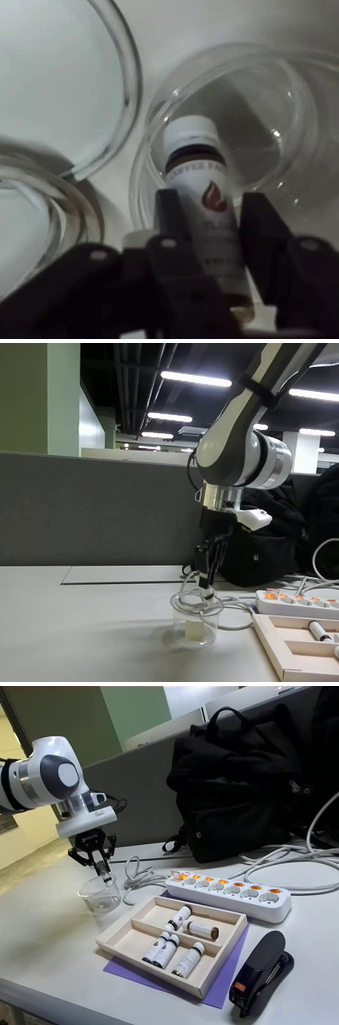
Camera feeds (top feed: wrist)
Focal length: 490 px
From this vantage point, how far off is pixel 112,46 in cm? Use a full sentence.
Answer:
Along the camera's viewing axis, pixel 112,46 is 24.5 centimeters out.
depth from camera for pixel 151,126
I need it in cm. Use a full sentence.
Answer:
Pixel 151,126 has a depth from the camera of 25.9 centimeters.
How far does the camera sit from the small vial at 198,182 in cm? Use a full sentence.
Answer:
The depth of the small vial at 198,182 is 17.7 centimeters.
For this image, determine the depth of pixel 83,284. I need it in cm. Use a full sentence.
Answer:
From the lens, pixel 83,284 is about 10.7 centimeters away.
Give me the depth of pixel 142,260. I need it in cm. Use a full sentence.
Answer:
Seen from the camera, pixel 142,260 lies at a depth of 12.9 centimeters.
